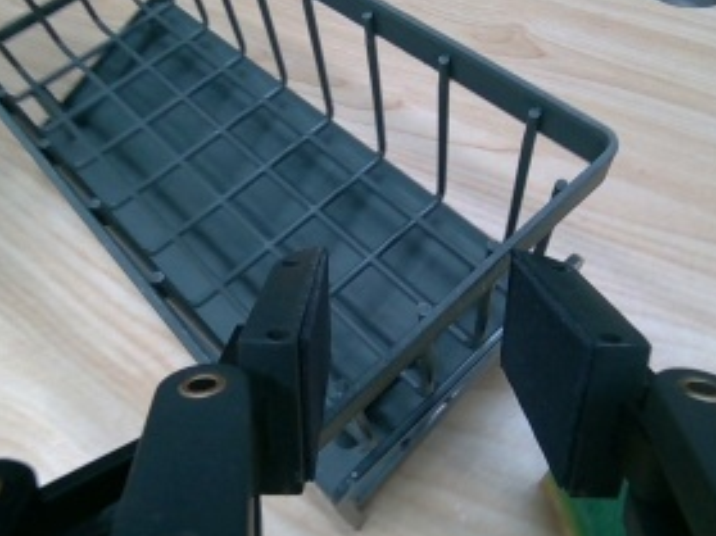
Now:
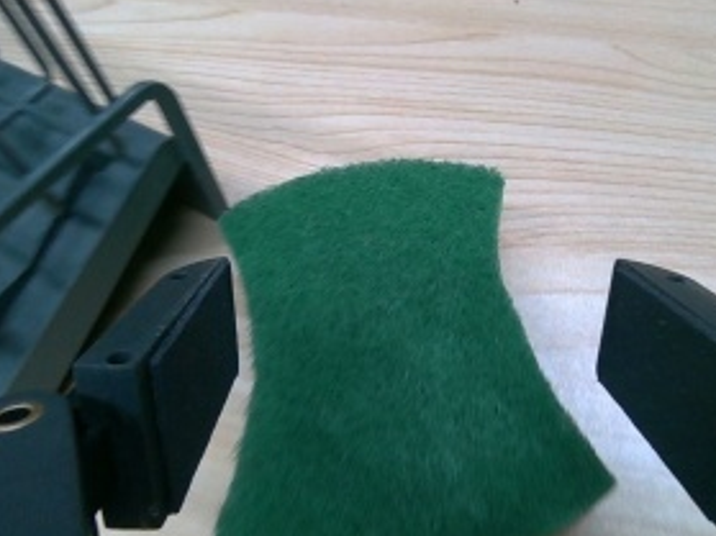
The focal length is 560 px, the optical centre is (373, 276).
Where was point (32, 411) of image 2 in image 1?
on the gripper
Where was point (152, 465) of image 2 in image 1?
on the gripper
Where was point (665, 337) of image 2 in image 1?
on the gripper
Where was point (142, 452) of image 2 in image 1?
on the gripper
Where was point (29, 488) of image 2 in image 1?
on the gripper
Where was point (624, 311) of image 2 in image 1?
on the gripper
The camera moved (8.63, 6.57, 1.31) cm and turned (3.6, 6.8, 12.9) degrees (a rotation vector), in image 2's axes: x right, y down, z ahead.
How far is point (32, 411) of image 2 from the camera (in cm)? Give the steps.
Same point in image 1: it moves with the camera, so can't triangulate
Estimated depth ≈ 6.4 cm
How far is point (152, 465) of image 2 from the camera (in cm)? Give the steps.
Same point in image 1: it moves with the camera, so can't triangulate
Estimated depth ≈ 6.9 cm
